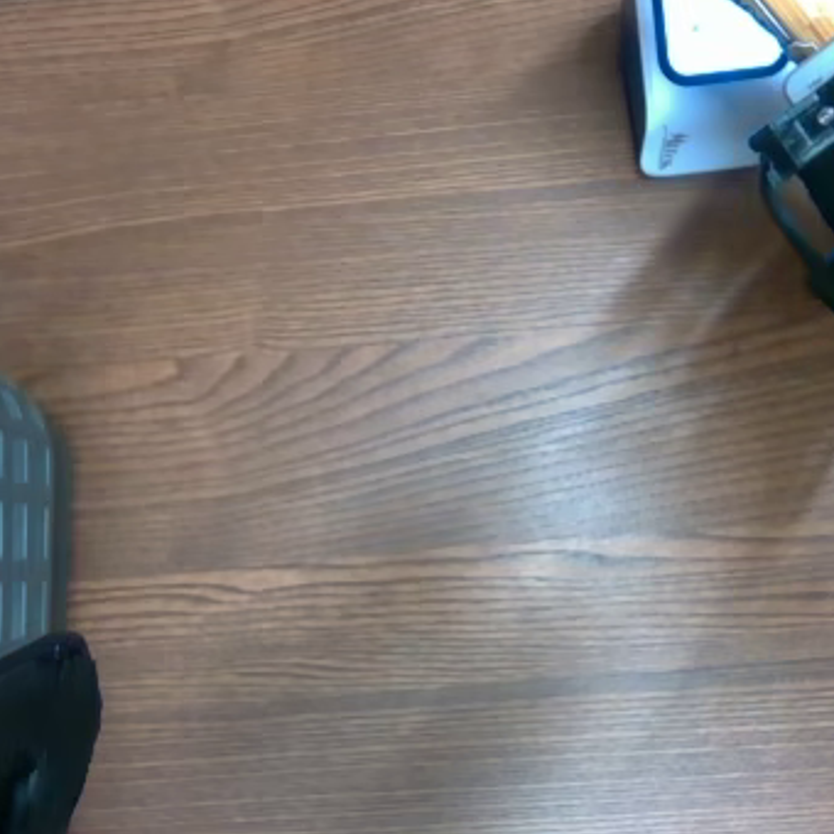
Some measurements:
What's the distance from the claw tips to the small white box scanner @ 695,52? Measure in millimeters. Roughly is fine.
about 412 mm

